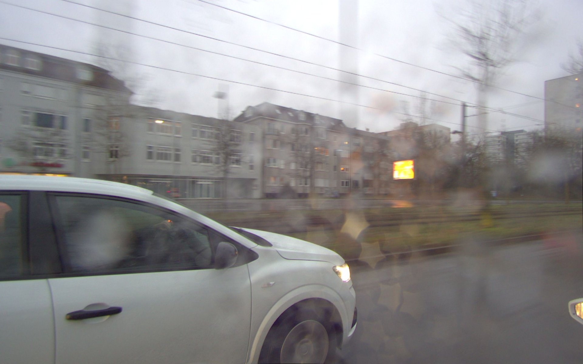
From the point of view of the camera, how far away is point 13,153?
108 feet

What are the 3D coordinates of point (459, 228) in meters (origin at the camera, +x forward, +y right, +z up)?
(9.34, 5.18, -1.32)

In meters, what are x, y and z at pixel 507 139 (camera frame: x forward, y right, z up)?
(27.07, 19.33, 3.88)

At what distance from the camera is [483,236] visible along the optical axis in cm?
788

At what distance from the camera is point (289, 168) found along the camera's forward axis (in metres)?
52.4

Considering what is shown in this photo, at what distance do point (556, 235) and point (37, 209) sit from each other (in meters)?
12.2

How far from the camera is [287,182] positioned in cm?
5022

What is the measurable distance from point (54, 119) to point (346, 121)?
41223 millimetres

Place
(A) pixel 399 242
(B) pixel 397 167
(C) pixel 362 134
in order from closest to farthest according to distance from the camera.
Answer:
(A) pixel 399 242, (B) pixel 397 167, (C) pixel 362 134

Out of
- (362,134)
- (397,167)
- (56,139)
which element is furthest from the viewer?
(362,134)

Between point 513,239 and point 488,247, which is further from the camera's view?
point 513,239

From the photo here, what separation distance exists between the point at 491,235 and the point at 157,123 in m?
37.7

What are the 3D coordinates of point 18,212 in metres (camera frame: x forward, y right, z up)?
(1.51, -1.39, -0.14)

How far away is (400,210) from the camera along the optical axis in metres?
17.2

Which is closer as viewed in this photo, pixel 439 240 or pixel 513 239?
pixel 439 240

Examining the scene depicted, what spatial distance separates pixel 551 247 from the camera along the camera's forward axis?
7.46 m

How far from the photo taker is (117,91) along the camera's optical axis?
464 centimetres

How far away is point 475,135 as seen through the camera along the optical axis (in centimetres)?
975

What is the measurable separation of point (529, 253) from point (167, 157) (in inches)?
1614

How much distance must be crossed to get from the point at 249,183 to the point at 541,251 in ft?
138

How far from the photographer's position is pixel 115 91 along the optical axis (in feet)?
15.3

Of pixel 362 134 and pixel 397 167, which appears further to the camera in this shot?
pixel 362 134

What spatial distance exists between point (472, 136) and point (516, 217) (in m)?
6.86
